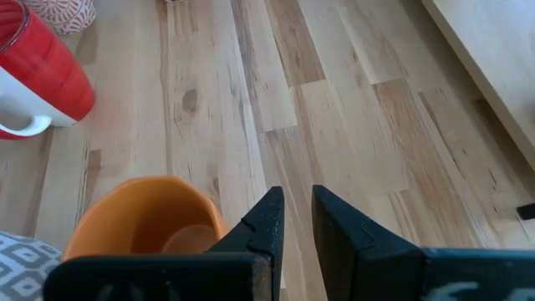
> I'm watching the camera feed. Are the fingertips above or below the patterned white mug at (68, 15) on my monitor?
below
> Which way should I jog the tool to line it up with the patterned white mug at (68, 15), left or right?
left
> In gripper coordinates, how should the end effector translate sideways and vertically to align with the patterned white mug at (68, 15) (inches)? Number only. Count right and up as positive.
(-10.7, 3.8)
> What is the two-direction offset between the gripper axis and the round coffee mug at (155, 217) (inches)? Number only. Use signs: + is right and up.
(-3.8, -2.4)
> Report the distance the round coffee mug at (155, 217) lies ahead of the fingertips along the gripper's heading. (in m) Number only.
0.074
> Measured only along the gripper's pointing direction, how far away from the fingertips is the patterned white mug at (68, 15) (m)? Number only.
0.283
